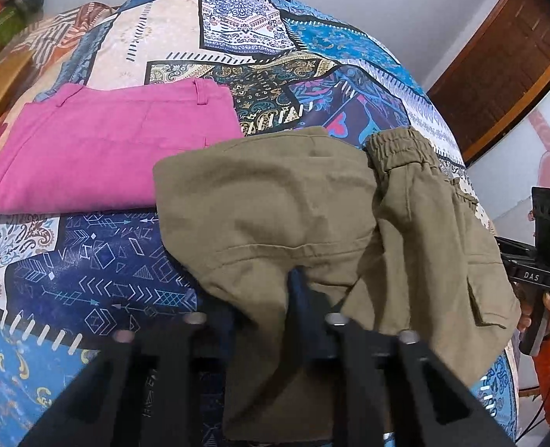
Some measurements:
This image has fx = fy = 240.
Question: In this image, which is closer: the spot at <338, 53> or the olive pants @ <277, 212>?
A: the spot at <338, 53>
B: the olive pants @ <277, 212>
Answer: B

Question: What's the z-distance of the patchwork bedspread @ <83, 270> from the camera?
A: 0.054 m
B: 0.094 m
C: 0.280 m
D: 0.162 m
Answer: B

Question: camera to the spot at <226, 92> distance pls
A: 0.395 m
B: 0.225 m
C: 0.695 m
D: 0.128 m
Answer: B

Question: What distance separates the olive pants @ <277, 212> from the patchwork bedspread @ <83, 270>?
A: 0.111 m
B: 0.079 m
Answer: A

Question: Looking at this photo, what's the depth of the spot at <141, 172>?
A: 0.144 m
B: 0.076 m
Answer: A

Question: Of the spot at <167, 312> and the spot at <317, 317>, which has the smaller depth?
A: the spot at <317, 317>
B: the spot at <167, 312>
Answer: A

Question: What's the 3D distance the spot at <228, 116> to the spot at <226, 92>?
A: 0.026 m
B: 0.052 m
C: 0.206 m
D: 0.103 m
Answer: B

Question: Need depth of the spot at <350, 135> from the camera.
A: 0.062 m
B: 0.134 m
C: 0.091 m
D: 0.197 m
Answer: D

